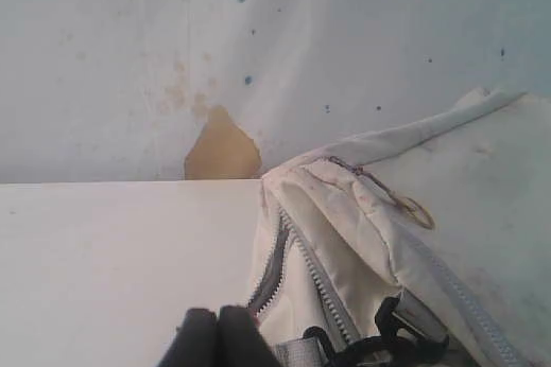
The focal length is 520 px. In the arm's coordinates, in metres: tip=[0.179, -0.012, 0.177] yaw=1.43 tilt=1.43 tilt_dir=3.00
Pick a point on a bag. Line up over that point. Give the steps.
Bag: pixel (417, 221)
Spot straight below the gripper: below the picture
Gap right in the picture ~ 0.133 m
Gap up in the picture ~ 0.204 m
Picture right, in the arm's axes = (cos(yaw), sin(yaw)) = (cos(1.43), sin(1.43)) = (0.140, 0.990)
Picture up, in the arm's axes = (-sin(yaw), cos(yaw)) = (-0.990, 0.140)
Move = gap right * picture right + gap up * picture up = 0.133 * (0.140, 0.990) + 0.204 * (-0.990, 0.140) = (-0.183, 0.160) m
Target = tip + move = (0.179, -0.012) + (-0.183, 0.160) = (-0.004, 0.148) m
Length of the move = sqrt((-0.183)**2 + 0.160**2) = 0.243 m
Lined up already (within 0.02 m)? 0.243 >= 0.02, so no
